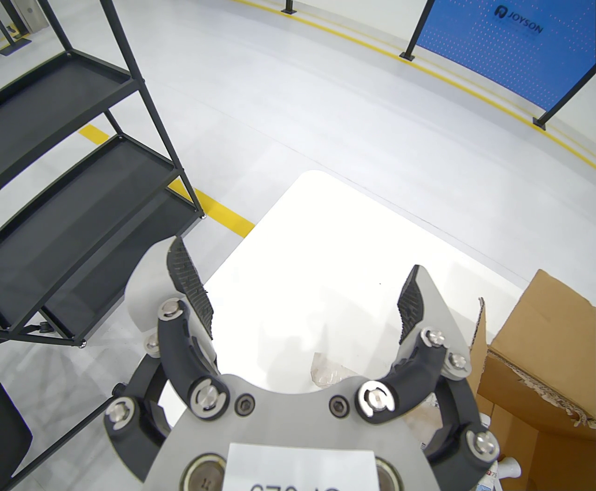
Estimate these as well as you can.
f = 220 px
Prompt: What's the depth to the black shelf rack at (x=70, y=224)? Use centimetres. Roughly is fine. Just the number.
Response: 75

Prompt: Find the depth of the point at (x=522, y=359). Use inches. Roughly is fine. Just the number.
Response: 10

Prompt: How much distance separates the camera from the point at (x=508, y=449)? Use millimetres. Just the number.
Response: 342

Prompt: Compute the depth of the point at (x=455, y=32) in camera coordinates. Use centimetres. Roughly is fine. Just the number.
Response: 172

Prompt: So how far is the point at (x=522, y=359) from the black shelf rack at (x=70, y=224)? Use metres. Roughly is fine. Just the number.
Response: 1.21

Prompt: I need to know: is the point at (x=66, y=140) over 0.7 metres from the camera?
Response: Yes

